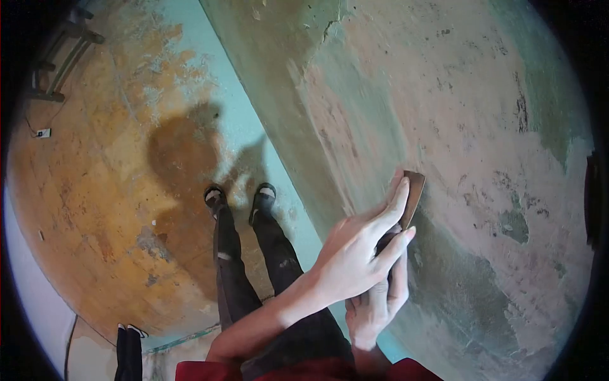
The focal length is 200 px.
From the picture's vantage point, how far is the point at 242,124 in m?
0.884

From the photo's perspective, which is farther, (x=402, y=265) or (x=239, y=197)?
(x=239, y=197)

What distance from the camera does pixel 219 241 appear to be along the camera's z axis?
2.198 ft

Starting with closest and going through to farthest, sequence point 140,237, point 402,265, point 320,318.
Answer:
point 402,265, point 320,318, point 140,237

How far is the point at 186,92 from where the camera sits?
0.726m

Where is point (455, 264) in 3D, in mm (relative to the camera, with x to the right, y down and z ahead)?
(202, 85, 188)

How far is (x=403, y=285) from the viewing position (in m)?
0.198

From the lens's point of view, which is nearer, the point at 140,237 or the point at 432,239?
the point at 432,239

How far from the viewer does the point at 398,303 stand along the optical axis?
7.63 inches

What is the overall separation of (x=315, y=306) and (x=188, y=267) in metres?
1.183

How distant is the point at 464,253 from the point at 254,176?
3.251 ft

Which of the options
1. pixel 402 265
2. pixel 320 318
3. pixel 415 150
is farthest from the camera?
pixel 320 318

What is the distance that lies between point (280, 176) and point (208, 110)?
21.18 inches

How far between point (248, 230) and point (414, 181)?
108.3cm

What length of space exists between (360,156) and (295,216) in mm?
942

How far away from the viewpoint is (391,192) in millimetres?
206

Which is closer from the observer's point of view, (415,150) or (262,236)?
(415,150)

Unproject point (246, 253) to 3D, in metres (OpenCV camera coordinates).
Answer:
(-0.362, 0.342, 1.181)

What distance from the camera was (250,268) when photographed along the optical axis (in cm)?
119.3

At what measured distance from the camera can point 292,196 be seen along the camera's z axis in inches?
45.30

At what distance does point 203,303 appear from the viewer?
1186 millimetres

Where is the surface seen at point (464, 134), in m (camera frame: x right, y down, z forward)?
(0.131, -0.053, 0.110)

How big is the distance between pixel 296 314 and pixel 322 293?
48mm
